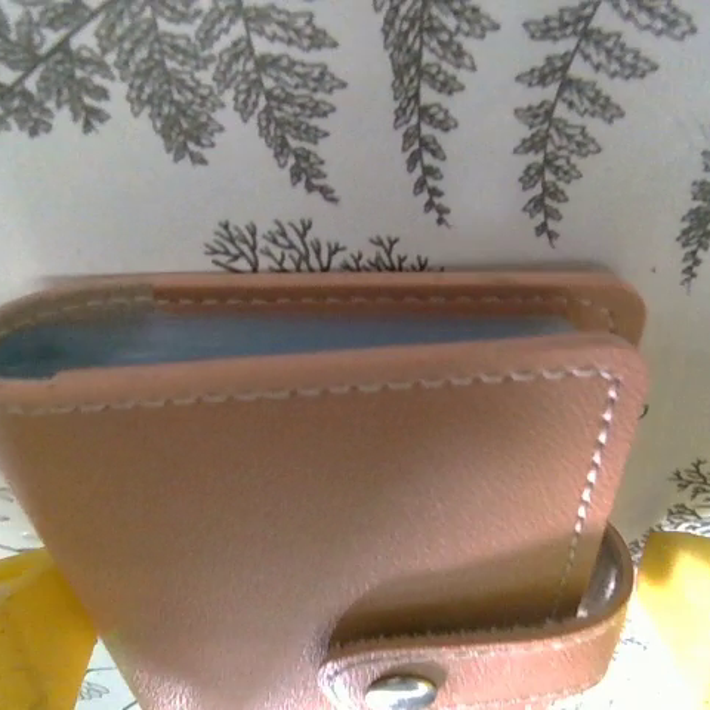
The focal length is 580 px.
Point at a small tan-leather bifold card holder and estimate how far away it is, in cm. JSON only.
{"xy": [312, 491], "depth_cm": 6.3}
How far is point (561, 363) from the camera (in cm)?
5.6
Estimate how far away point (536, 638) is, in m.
0.07
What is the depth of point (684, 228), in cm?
6.5
